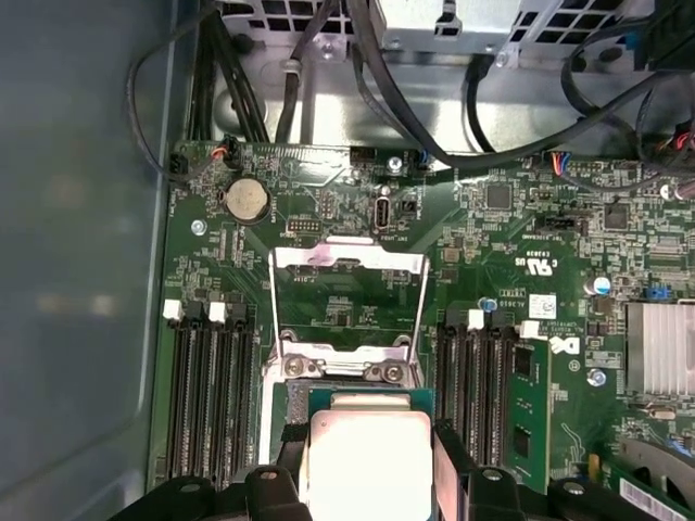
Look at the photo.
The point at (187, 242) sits 210mm from the camera.
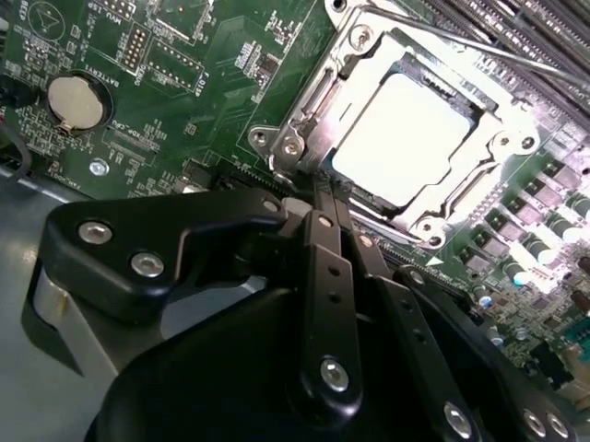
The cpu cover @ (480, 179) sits 151mm from the camera.
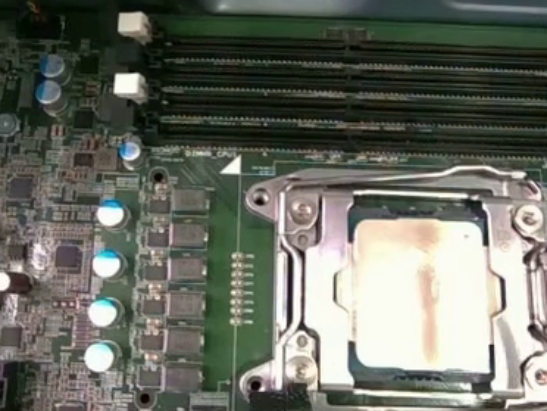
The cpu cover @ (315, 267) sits 174mm from the camera.
